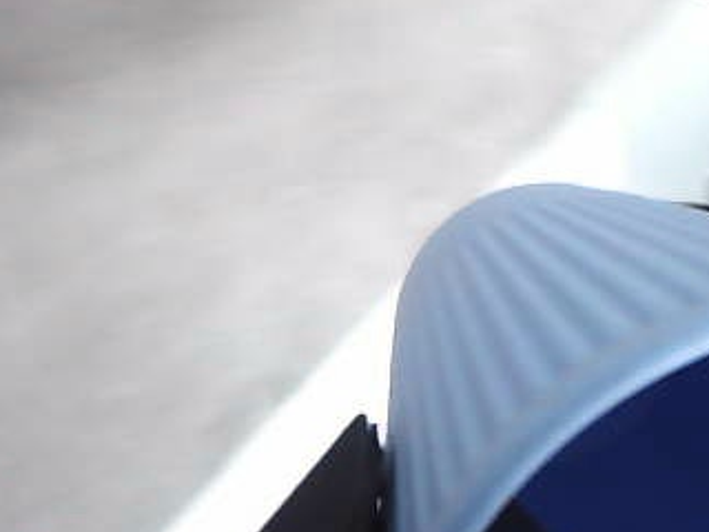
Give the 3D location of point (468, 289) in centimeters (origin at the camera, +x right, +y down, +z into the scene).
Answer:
(1.5, 0.3, 13.0)

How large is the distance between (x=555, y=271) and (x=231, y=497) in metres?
0.254

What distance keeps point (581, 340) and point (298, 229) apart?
0.913ft

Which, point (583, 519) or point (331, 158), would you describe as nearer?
point (583, 519)

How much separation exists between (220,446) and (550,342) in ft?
0.860

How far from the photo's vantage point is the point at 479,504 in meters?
0.082

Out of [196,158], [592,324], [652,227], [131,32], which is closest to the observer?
[592,324]

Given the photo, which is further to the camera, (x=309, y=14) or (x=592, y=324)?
(x=309, y=14)

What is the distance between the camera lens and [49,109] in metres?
0.282

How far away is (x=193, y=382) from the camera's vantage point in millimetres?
330

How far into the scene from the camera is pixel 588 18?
1.737 ft

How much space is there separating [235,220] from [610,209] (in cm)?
20.9

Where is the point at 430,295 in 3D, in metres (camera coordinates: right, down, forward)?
(0.011, 0.004, 0.145)

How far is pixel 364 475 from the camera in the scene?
108 millimetres

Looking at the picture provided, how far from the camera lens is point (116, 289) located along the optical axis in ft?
0.996

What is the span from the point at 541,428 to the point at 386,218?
32.5cm

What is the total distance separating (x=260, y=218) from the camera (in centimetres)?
34.8

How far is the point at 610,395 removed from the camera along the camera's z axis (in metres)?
0.080

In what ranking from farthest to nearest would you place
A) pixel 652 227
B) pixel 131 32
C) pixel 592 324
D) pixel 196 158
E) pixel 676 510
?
1. pixel 196 158
2. pixel 131 32
3. pixel 676 510
4. pixel 652 227
5. pixel 592 324

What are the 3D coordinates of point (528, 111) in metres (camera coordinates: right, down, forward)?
(0.085, -0.076, 0.487)

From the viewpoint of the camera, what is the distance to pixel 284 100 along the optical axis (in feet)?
1.158

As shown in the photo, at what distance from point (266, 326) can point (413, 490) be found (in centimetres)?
26.1
